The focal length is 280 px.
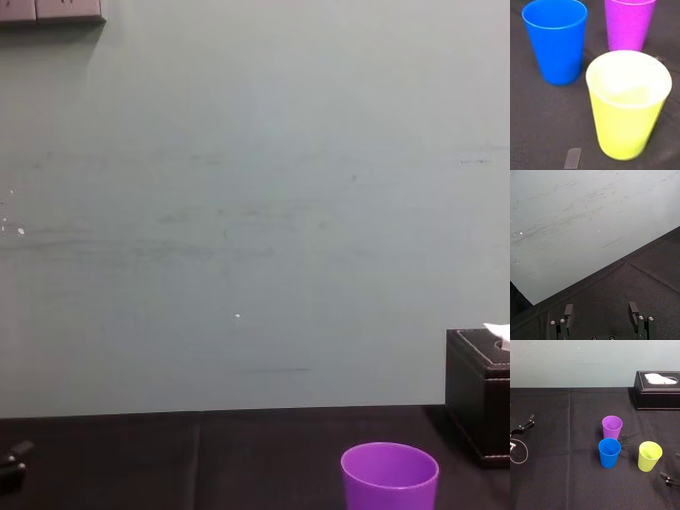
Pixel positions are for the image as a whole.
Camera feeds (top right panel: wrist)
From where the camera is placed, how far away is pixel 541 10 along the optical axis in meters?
0.299

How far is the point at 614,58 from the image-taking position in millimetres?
226

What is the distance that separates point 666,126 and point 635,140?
2.66 inches

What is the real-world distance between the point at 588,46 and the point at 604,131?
0.174m

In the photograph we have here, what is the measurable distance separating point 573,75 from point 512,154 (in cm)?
10.5

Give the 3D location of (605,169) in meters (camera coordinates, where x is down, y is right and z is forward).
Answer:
(0.073, 0.010, 0.242)

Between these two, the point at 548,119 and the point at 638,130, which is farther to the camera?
the point at 548,119

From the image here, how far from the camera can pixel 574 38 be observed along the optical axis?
0.890 feet

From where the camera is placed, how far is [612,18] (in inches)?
12.43

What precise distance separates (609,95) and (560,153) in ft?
0.223

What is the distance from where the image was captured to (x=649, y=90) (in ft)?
0.761

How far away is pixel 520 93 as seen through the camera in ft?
1.010

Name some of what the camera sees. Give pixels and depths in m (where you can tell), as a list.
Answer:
- yellow-green cup (629,100)
- purple cup (630,13): 0.299 m
- blue cup (556,39): 0.263 m

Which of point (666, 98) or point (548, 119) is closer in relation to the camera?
point (548, 119)

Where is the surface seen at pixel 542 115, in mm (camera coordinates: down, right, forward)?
(30, -52, 285)

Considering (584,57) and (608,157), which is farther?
(584,57)

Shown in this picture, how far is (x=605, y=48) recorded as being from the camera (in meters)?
0.369

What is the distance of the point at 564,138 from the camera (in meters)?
0.266
